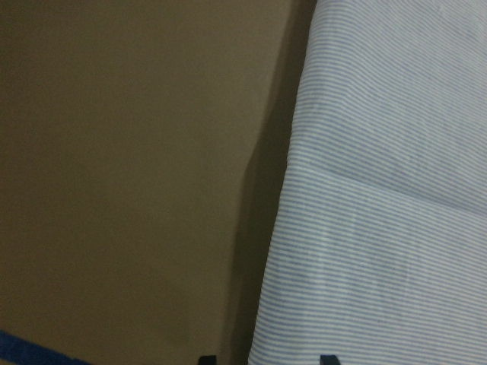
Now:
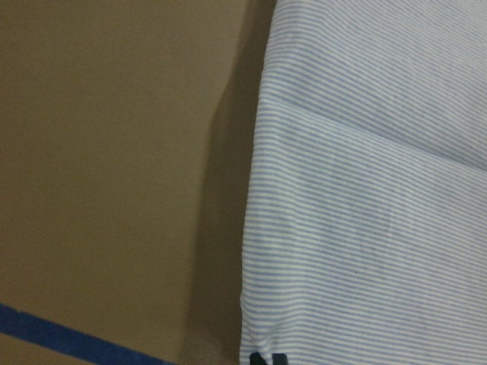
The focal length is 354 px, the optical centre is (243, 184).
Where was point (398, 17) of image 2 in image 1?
[413, 82]
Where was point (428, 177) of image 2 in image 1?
[442, 228]
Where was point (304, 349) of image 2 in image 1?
out of view
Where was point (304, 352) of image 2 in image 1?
out of view
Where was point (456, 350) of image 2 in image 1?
out of view
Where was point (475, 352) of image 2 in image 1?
out of view
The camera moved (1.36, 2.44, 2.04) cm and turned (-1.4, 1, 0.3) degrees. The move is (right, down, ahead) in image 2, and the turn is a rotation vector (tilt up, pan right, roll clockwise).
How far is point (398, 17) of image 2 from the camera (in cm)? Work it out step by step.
Match in image 1: (413, 82)
Lens distortion: small
With the camera's turn undone = (413, 82) rotated by (1.4, -1, -0.3) degrees = (406, 73)
Shift in y = 73 - 17 = 56 px
Pixels from centre = 73 - 184 = -111 px
Depth = (focal length * move down - pixels from centre * move ahead) / shift = (354 * 2.44 - (-111) * 2.04) / 56 = (863.76 - (-226.44)) / 56 = 1090.2 / 56 = 19.5 cm
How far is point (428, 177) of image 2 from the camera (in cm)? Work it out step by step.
Match in image 1: (442, 228)
Lens distortion: small
With the camera's turn undone = (442, 228) rotated by (1.4, -1, -0.3) degrees = (434, 218)
Shift in y = 218 - 177 = 41 px
Pixels from centre = 218 - 184 = 34 px
Depth = (focal length * move down - pixels from centre * move ahead) / shift = (354 * 2.44 - 34 * 2.04) / 41 = (863.76 - 69.36) / 41 = 794.4 / 41 = 19.4 cm
